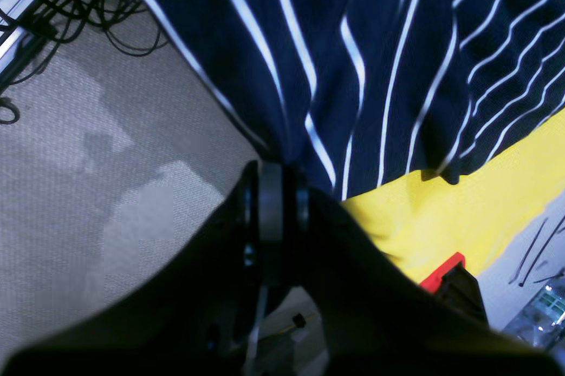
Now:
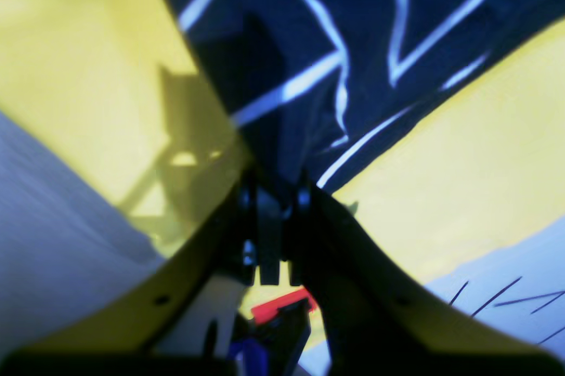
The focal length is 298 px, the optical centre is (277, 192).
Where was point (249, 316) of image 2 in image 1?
[431, 286]
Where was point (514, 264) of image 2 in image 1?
out of view
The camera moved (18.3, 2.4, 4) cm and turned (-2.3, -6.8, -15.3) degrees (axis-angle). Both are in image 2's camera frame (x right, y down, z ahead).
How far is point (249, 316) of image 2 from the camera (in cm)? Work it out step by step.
Match in image 1: (431, 286)
Lens distortion: small
Corrected for the turn = (431, 286) rotated by (2.3, 6.8, 15.3) degrees = (444, 323)
Disparity in x = 444 - 249 = 195 px
Pixels from centre = 444 - 277 = 167 px
Depth = (focal length × move right - pixels from centre × move ahead) / disparity = (298 × 18.3 - 167 × 4) / 195 = (5453.4 - 668) / 195 = 4785.4 / 195 = 24.5 cm
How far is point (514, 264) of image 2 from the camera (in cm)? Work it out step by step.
Match in image 1: out of view, so can't triangulate
Depth ≈ 32.5 cm
